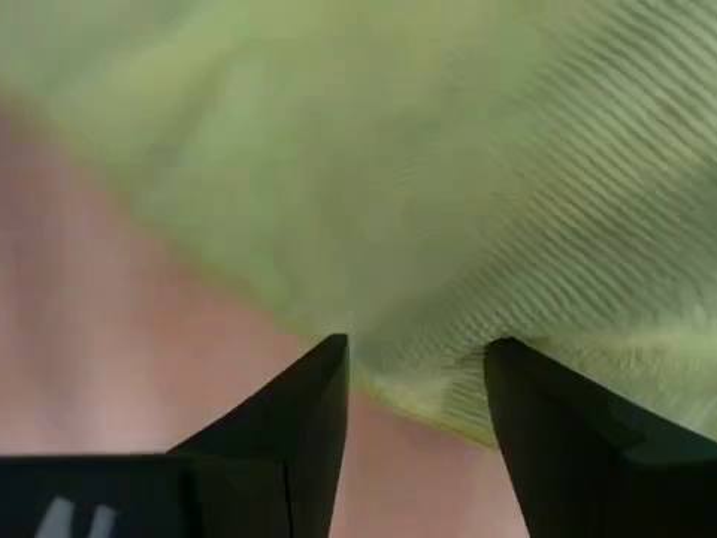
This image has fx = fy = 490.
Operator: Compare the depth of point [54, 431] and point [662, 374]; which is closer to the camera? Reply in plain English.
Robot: Point [54, 431] and point [662, 374] differ in depth, and the closer of them is point [662, 374].
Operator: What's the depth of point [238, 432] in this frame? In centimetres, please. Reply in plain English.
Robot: From the viewpoint of this photo, point [238, 432] is 6.4 cm away.
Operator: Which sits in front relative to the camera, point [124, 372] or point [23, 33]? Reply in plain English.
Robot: Between point [124, 372] and point [23, 33], the one more in the foreground is point [23, 33].
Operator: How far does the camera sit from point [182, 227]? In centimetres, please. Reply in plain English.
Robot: The distance from the camera to point [182, 227] is 12.8 cm.
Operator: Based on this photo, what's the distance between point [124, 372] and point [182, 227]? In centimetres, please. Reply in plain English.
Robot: The vector from point [124, 372] to point [182, 227] has a length of 5.7 cm.
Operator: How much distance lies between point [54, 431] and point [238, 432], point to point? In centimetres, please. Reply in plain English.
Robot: Point [238, 432] lies at a distance from point [54, 431] of about 14.7 cm.
